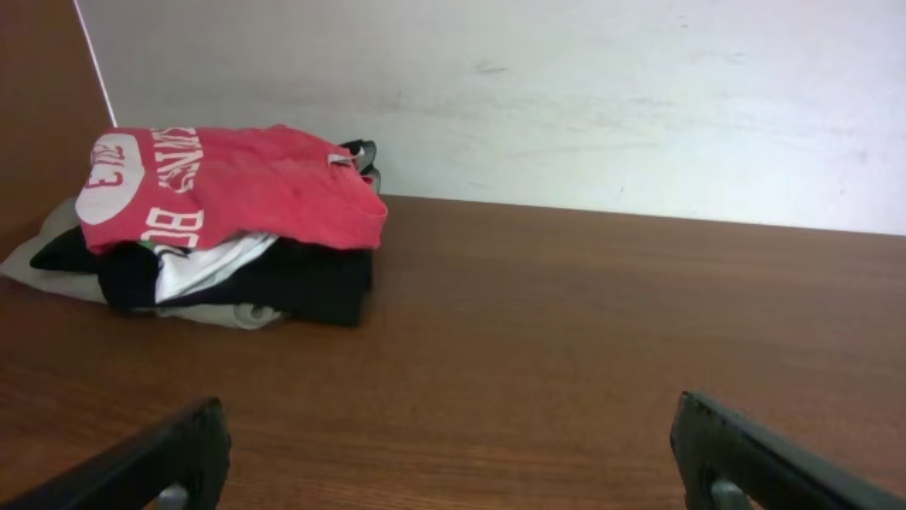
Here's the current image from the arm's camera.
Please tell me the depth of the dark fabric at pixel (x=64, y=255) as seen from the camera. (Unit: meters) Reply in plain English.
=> From the viewpoint of this photo, the dark fabric at pixel (x=64, y=255) is 0.386 metres away.
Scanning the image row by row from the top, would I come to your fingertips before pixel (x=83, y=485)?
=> Yes.
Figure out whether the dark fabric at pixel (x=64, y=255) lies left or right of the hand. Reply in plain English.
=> The dark fabric at pixel (x=64, y=255) is positioned to the gripper's left.
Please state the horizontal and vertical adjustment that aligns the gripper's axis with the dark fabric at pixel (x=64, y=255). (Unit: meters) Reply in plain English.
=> To line the gripper up with the dark fabric at pixel (x=64, y=255) in its own frame, it should move 0.332 metres left and 0.098 metres down.
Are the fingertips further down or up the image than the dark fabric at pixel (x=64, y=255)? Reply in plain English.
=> The fingertips are further down in the image.
